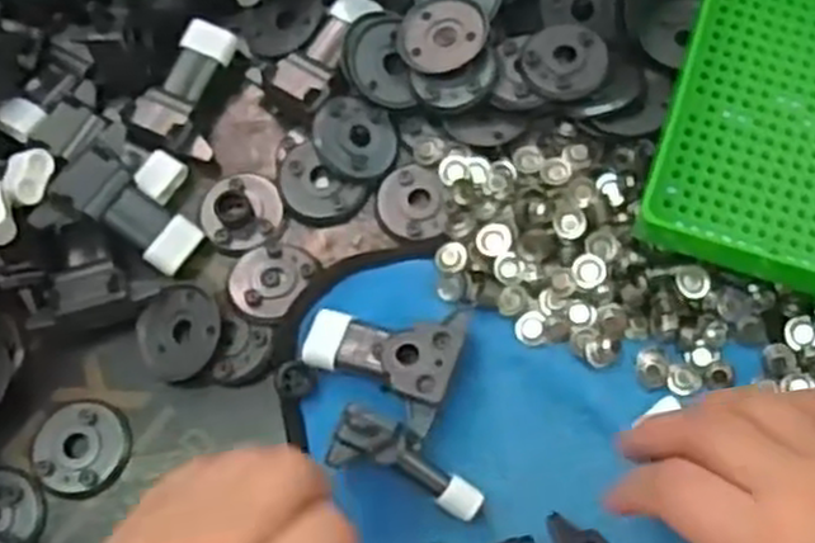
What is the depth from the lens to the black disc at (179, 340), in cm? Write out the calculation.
Edge pixels: (179, 285), (179, 383)
Real size across the view ≈ 4.3 cm
Apparent size = 383 - 285 = 98 px
Focal length ≈ 960 px
Distance = focal length · real size / apparent size = 960 · 4.3 / 98 = 42.1 cm
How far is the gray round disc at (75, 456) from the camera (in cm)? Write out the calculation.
Edge pixels: (30, 449), (131, 449)
Real size across the view ≈ 4.4 cm
Apparent size = 131 - 30 = 101 px
Distance = focal length · real size / apparent size = 960 · 4.4 / 101 = 41.8 cm
